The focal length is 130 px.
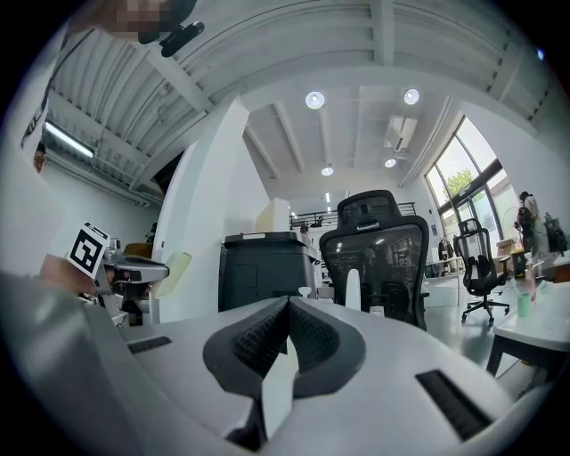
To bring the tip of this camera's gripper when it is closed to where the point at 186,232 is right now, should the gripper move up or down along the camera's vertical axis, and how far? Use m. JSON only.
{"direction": "up", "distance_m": 0.043}

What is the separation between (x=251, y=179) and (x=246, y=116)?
2033 millimetres

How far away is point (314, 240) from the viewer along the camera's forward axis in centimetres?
628.5

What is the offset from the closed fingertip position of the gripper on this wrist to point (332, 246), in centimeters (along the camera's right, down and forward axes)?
(23.6, 3.1, 55.8)

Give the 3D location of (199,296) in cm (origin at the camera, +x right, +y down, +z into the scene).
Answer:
(-43.5, 32.6, 55.1)

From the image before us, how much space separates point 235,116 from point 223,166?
0.567 metres

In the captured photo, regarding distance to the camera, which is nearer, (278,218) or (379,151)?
(278,218)

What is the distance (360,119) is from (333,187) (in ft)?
11.293

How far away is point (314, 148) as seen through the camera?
19.309ft

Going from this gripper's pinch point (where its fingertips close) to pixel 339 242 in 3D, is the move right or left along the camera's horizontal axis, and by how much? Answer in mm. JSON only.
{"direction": "right", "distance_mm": 264}

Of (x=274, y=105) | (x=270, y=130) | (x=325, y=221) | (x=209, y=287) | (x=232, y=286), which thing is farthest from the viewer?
(x=325, y=221)

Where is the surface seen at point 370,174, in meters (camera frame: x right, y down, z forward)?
(4.377, -2.936, 6.139)

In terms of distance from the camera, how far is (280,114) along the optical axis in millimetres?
4272

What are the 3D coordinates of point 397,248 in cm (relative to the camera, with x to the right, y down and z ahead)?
(47.4, 8.3, 48.4)

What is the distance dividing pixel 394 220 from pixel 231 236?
835 mm

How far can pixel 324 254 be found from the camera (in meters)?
0.690

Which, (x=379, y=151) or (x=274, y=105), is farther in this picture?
(x=379, y=151)

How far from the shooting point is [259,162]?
6657 mm

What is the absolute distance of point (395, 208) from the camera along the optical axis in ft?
1.737

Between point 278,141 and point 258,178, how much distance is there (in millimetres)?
3545

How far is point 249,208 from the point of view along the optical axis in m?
2.860

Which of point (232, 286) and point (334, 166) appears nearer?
point (232, 286)

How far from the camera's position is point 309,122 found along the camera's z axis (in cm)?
466.5

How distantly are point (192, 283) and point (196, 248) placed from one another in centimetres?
17.2

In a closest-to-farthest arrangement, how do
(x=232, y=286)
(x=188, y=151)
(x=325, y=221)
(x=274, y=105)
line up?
(x=232, y=286)
(x=188, y=151)
(x=274, y=105)
(x=325, y=221)

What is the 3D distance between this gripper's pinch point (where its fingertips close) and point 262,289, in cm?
64.0

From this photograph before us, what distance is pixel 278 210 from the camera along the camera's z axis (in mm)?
2023
